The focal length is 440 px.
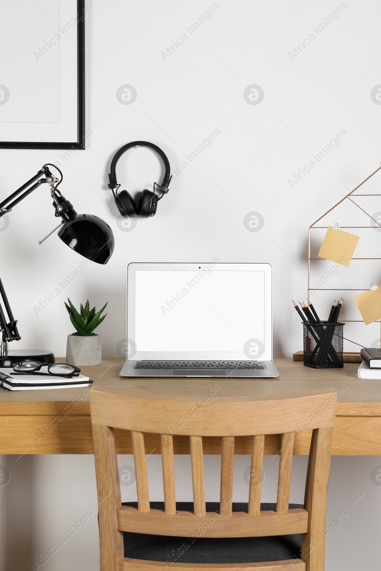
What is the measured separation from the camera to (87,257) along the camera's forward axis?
116cm

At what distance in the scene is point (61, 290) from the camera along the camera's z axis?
148cm

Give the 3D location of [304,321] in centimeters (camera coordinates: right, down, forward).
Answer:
(33, 10, 128)

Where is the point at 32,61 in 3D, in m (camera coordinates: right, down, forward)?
(-0.52, -0.74, 1.45)

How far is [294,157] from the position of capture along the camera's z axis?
1.45m

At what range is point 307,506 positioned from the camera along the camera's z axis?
0.73 m

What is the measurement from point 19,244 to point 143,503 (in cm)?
104

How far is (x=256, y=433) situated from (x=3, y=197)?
1.21 metres

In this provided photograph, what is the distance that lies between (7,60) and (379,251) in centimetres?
138

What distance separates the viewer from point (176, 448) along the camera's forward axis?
90 centimetres

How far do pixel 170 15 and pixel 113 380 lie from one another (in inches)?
46.4

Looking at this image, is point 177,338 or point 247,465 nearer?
point 177,338

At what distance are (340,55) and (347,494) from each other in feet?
4.73

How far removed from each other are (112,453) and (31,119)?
117 centimetres

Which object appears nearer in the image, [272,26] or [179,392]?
[179,392]

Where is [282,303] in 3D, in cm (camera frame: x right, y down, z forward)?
(31, 6, 147)

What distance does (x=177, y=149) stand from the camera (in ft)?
4.78

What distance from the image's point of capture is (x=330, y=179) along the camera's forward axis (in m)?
1.45

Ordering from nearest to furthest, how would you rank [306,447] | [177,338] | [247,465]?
[306,447] → [177,338] → [247,465]

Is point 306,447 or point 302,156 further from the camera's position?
point 302,156

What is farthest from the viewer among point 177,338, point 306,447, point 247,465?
point 247,465

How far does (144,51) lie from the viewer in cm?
145

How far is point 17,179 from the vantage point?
4.82ft
